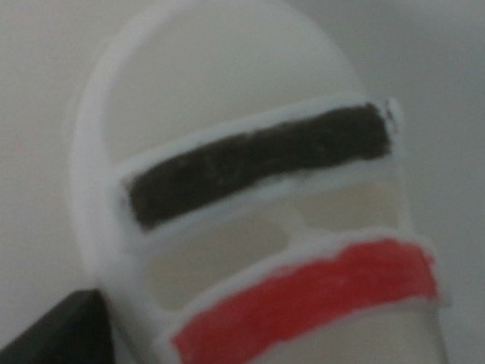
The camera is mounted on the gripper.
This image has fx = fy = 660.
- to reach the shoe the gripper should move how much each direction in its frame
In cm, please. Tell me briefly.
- It's 0.9 centimeters left, 2.4 centimeters up and 1.1 centimeters back.
